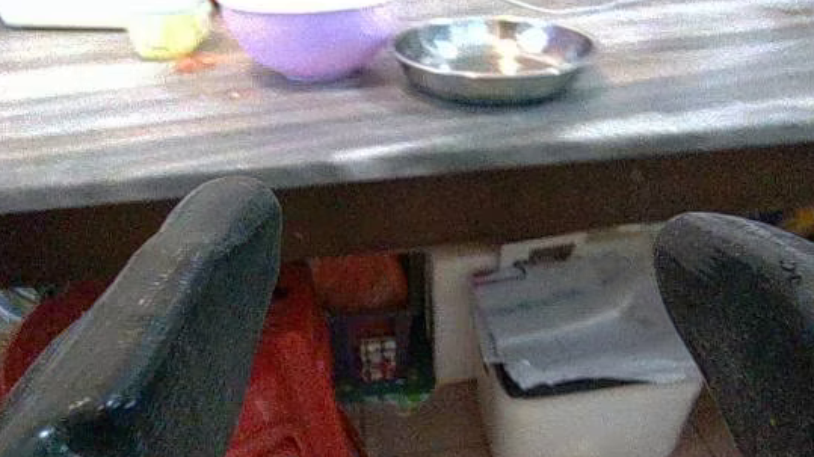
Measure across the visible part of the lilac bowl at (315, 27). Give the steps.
Actual size ≈ 12.3 cm
Edge pixels: (228, 27), (394, 27)
Apparent size = 394 − 228 = 166 px
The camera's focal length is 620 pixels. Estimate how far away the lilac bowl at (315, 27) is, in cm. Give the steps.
Distance = focal length × actual size / apparent size = 620 × 12.3 / 166 = 45.9 cm
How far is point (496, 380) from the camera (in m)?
0.851
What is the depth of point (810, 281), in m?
0.072
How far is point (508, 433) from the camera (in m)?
0.912
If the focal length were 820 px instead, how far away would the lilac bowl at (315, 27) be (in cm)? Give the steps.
Distance = focal length × actual size / apparent size = 820 × 12.3 / 166 = 60.8 cm
